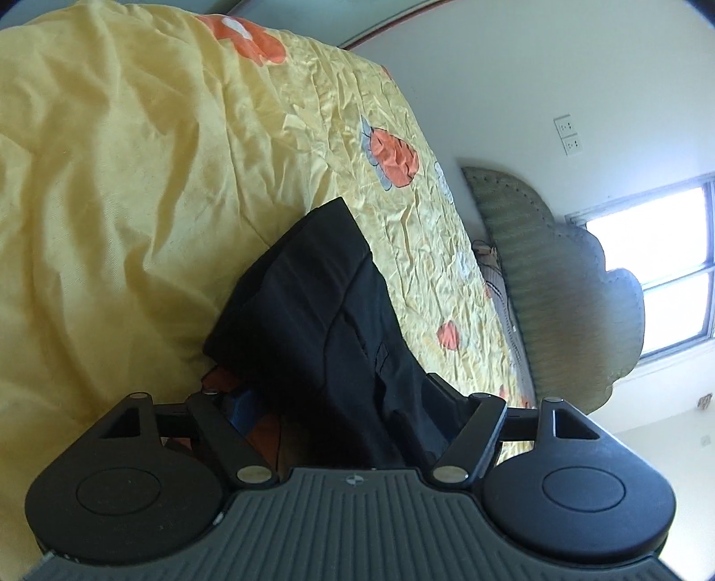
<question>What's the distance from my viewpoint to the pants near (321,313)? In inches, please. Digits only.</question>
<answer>6.1</answer>
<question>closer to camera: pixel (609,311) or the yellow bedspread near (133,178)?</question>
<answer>yellow bedspread near (133,178)</answer>
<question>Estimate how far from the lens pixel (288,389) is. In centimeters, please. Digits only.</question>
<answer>12.7</answer>
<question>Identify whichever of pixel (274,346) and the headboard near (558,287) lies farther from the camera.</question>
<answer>headboard near (558,287)</answer>
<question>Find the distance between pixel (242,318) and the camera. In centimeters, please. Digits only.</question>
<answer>11.9</answer>
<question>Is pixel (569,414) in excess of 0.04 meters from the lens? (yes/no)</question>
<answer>yes</answer>
